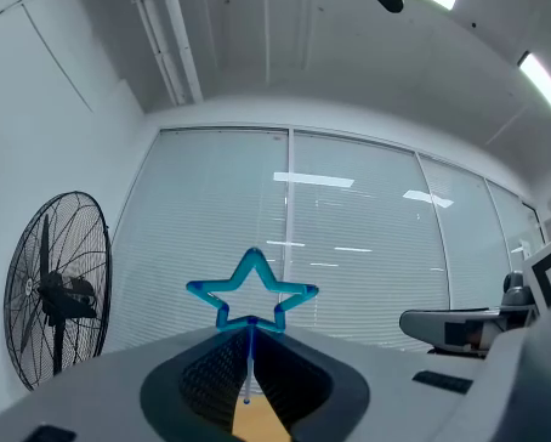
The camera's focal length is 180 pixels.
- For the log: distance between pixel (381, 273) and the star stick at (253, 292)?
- 738 mm
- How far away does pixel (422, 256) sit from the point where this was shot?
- 1036 mm
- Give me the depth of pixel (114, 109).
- 1027 mm
